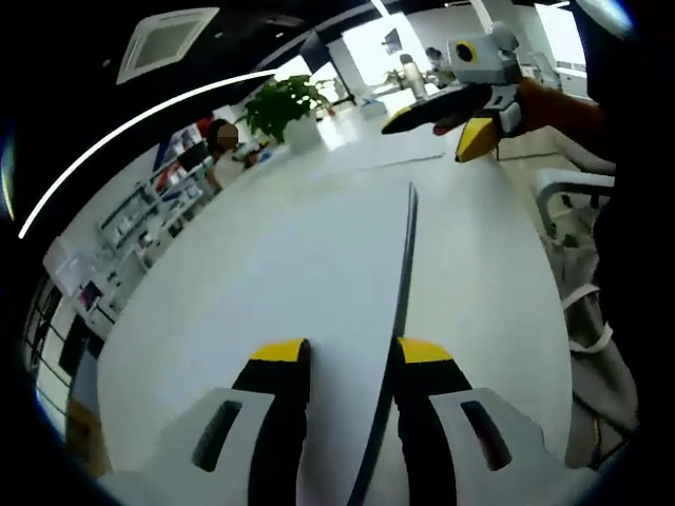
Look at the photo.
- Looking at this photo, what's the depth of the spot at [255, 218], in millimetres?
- 410 millimetres.
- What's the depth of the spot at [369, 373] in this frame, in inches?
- 3.9 inches.
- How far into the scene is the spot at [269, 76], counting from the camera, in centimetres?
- 443.4 centimetres.
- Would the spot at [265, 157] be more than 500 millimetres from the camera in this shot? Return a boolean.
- True
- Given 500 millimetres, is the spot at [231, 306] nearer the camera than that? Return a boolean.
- True
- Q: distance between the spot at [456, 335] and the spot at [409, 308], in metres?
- 0.037 metres.
